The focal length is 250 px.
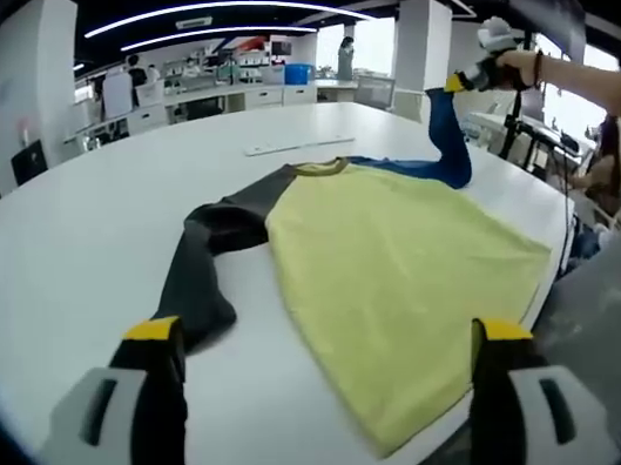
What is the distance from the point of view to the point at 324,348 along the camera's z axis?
189mm

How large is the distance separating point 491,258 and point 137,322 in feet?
1.379

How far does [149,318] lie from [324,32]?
8010mm

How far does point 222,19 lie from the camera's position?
4271 mm

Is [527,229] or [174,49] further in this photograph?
[174,49]

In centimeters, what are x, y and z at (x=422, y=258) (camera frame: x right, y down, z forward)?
(13.1, 3.2, 27.1)

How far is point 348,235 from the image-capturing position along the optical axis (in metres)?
0.303

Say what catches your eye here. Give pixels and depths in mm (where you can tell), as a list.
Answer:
- white round table [56, 248]
- yellow long-sleeved garment [397, 271]: 255 mm

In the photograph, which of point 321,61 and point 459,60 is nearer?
point 459,60

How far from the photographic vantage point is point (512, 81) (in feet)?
0.830

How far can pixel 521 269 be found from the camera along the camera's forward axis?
0.240m

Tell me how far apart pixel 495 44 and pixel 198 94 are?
2695 millimetres

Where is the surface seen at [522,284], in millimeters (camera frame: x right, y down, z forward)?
(263, 71, 220)

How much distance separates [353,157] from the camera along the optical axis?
0.509 m

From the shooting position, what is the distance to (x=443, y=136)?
1.410ft

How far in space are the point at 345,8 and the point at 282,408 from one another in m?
6.832

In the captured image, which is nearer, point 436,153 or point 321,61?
point 436,153

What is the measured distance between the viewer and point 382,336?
19.4cm
